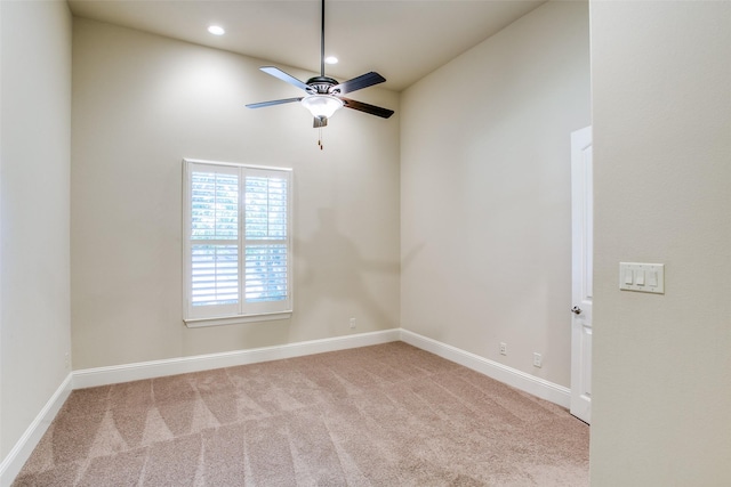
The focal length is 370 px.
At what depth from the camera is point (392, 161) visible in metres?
5.19

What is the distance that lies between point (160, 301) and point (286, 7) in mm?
3118

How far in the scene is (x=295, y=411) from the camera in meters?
3.01

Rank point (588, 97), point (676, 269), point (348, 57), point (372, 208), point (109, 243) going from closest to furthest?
point (676, 269) < point (588, 97) < point (109, 243) < point (348, 57) < point (372, 208)

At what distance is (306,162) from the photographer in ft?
14.9

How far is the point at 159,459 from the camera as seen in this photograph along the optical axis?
234cm

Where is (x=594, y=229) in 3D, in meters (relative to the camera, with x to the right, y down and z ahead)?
(1.09, -0.07, 1.75)

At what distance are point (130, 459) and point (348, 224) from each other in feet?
10.6

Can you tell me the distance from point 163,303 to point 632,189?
404 cm

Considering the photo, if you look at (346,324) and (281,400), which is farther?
(346,324)

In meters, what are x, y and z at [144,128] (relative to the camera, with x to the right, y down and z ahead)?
(-2.24, -1.17, 3.72)

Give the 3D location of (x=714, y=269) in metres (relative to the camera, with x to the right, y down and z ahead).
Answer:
(1.31, 0.10, 1.38)

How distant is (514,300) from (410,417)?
1534 mm

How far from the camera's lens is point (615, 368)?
1655 mm

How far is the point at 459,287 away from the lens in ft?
13.9

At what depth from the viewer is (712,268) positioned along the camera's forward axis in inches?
54.4

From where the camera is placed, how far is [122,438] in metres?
2.58

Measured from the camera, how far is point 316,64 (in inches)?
174

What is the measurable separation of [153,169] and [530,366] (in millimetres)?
4183

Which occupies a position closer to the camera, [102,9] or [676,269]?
[676,269]

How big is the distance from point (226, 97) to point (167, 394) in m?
3.11

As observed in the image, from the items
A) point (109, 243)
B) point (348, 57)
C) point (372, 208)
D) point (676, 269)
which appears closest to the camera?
point (676, 269)

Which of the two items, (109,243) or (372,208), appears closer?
(109,243)
